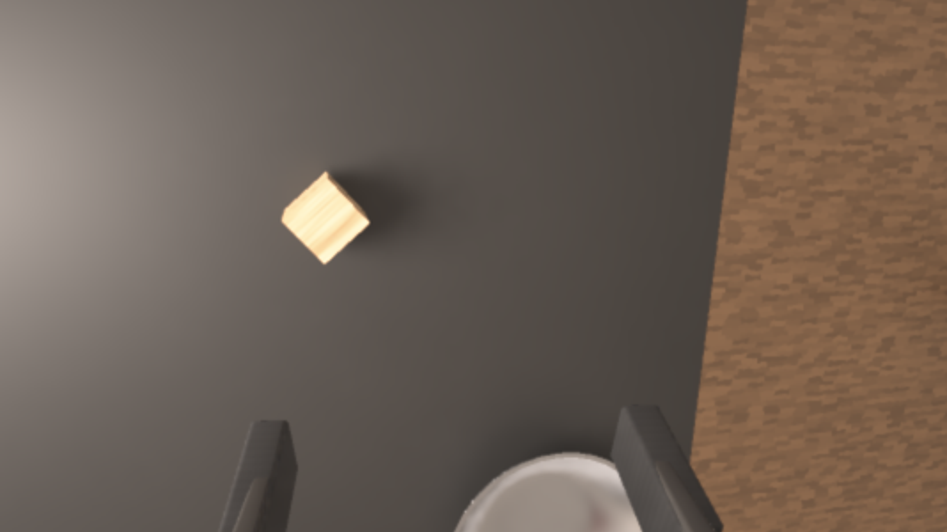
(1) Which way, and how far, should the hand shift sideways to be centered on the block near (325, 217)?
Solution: 51 mm to the left
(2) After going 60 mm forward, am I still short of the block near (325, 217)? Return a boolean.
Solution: True
